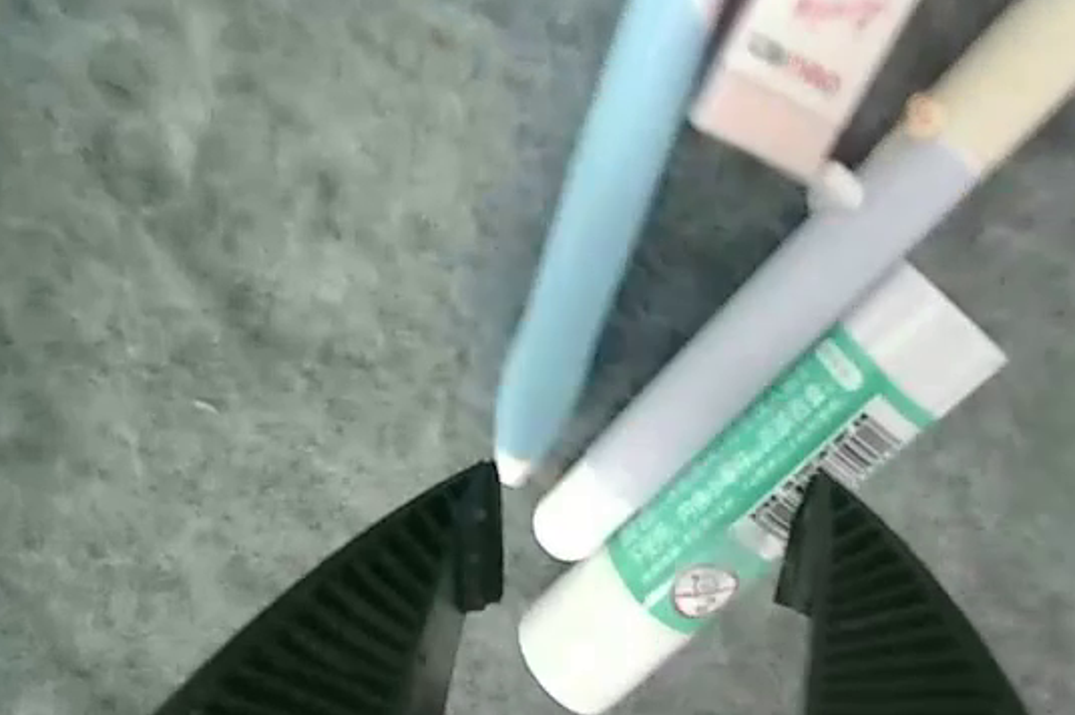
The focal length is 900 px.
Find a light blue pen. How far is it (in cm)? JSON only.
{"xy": [623, 153], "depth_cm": 11.8}
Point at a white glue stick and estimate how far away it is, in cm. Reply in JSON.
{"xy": [764, 474], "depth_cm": 13.8}
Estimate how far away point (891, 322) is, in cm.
12.9
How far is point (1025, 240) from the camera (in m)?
0.125
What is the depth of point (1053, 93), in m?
0.114
